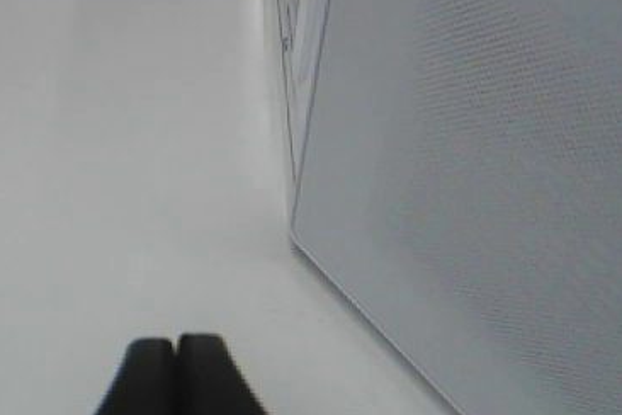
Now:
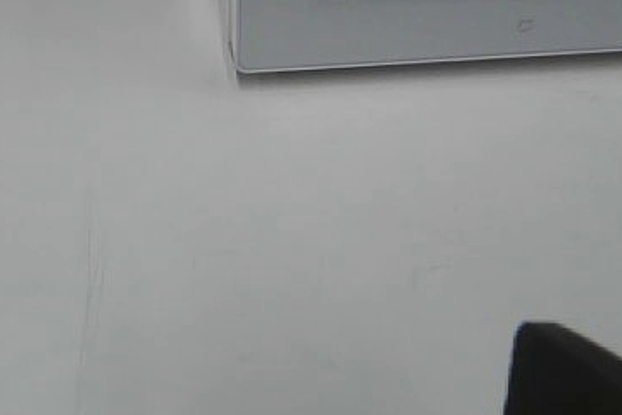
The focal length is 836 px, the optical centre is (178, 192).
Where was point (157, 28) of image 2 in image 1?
[208, 170]
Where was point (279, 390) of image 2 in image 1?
out of view
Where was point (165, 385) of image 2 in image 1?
out of view
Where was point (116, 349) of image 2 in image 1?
out of view
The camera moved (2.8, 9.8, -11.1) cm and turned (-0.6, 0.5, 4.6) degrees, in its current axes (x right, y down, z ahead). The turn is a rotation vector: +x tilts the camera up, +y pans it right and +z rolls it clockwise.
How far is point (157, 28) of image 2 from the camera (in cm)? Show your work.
Match in image 1: (208, 170)
Lens distortion: small
Corrected for the turn = (208, 170) rotated by (0.6, -0.5, -4.6) degrees = (199, 159)
Disparity in y = 159 - 28 = 131 px
Pixels from centre = 159 - 192 = -33 px
Depth = (focal length * move down - pixels from centre * move ahead) / disparity = (836 * 9.8 - (-33) * (-11.1)) / 131 = (8192.8 - 366.3) / 131 = 7826.5 / 131 = 59.7 cm
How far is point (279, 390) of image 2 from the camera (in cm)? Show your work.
Match in image 1: out of view, so can't triangulate
Depth ~ 40.0 cm
